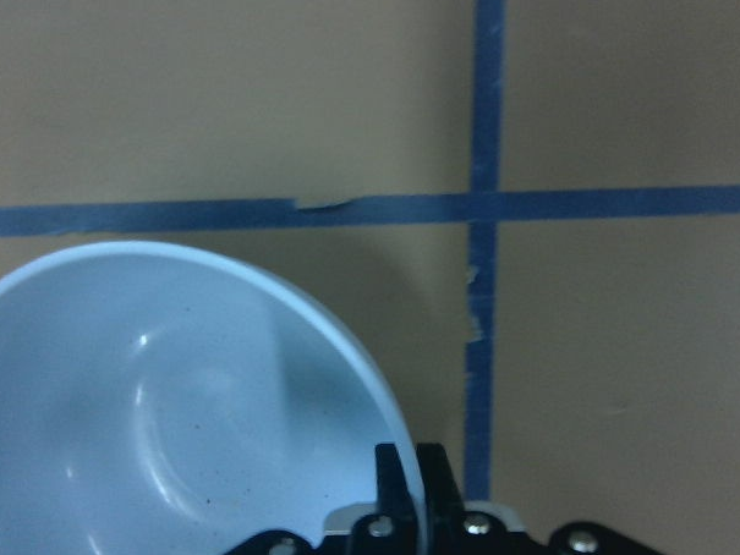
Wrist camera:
How much distance separates the camera from point (603,305)? Round it. Point (603,305) sits about 8 inches away.
From the camera's viewpoint, is point (405,452) closer in than point (339,71)? Yes
Please tell me the depth of point (440,393) as seen from the camera. Round it. Roughly 8 inches.
